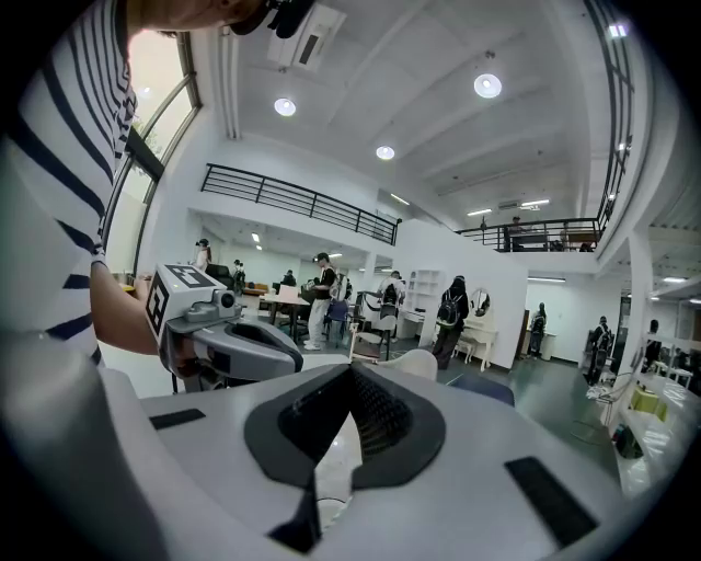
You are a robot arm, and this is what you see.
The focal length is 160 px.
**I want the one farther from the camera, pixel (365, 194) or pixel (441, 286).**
pixel (365, 194)

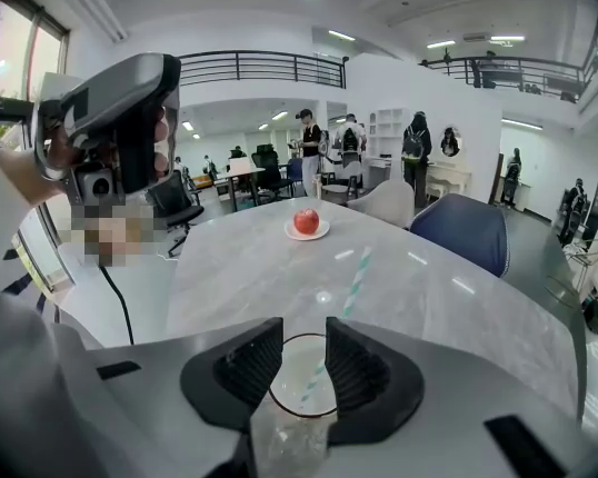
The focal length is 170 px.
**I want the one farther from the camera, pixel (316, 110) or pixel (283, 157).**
pixel (283, 157)

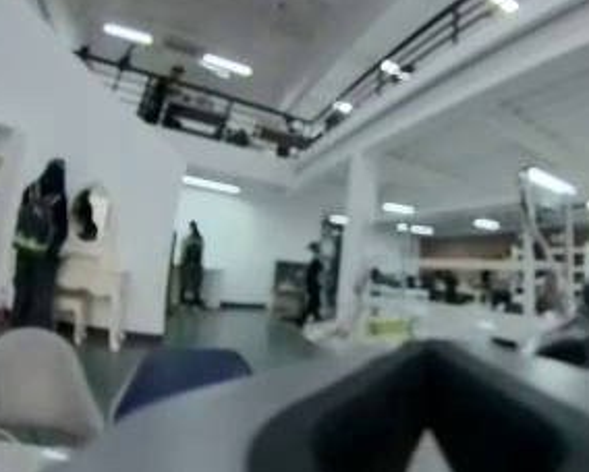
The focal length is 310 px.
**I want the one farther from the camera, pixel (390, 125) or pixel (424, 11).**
pixel (424, 11)

